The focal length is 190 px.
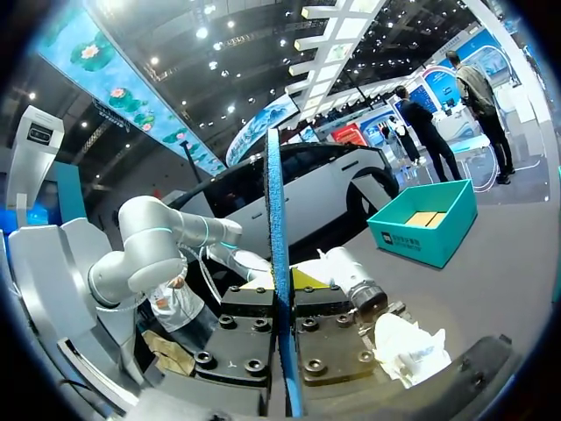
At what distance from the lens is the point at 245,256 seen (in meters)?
0.620

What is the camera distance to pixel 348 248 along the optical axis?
2.960 ft

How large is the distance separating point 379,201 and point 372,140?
6.913 m

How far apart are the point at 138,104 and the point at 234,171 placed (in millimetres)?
4582

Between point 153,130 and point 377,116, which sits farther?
point 377,116

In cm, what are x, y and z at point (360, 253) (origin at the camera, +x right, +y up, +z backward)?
(34.8, -23.2, -78.0)

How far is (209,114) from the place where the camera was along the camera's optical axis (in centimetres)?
595.3

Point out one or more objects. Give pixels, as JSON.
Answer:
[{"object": "shoe", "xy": [407, 347]}, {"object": "insole", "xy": [278, 218]}]

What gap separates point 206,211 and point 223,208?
10.02 inches

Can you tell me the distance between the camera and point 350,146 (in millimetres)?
2784

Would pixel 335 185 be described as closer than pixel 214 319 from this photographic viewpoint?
No

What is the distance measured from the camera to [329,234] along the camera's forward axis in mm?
2681

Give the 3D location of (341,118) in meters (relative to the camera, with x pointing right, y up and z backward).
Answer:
(2.489, 3.657, -7.320)

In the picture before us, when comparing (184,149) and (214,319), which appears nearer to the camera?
(214,319)

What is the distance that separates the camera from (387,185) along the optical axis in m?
2.765

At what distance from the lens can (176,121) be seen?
5077mm

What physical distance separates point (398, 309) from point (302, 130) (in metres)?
7.700

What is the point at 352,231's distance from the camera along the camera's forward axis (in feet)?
8.874
